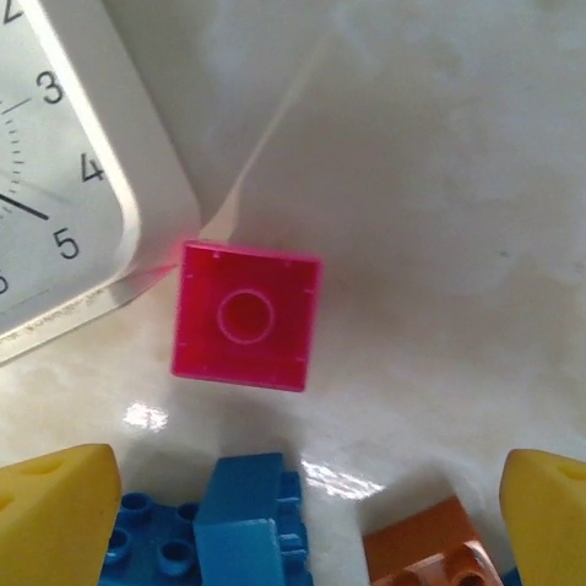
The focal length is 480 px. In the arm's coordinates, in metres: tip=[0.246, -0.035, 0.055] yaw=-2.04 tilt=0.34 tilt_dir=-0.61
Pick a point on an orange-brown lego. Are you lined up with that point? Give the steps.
Orange-brown lego: pixel (432, 548)
Going straight down, the gripper lands at: (302, 397)
Gap right in the image: about 0.033 m
Gap up in the image: about -0.037 m
Image right, in the arm's axes = (cos(yaw), sin(yaw)) = (cos(-2.04), sin(-2.04)) = (-0.452, -0.892)
Image up, in the arm's axes = (-sin(yaw), cos(yaw)) = (0.892, -0.452)
Move = gap right * image right + gap up * image up = 0.033 * (-0.452, -0.892) + (-0.037) * (0.892, -0.452) = (-0.048, -0.013) m
New position = tip + move = (0.246, -0.035) + (-0.048, -0.013) = (0.198, -0.048) m
Distance to move = sqrt((-0.048)^2 + (-0.013)^2) = 0.050 m
Lined up (within 0.02 m)? 0.050 >= 0.02, so no
